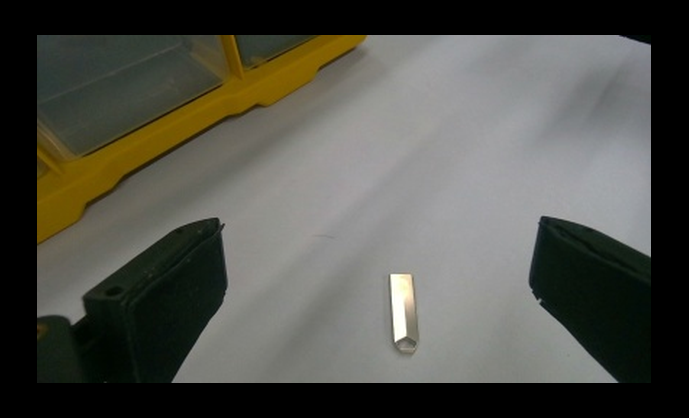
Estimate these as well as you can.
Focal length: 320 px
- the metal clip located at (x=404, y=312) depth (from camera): 15.5cm
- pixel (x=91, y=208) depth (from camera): 18.5cm
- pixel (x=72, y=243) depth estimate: 17.2cm
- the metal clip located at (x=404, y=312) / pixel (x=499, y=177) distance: 11.7cm
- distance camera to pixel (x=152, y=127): 19.1cm
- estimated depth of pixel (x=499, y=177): 20.9cm
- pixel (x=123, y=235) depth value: 17.6cm
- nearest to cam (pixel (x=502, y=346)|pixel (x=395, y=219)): pixel (x=502, y=346)
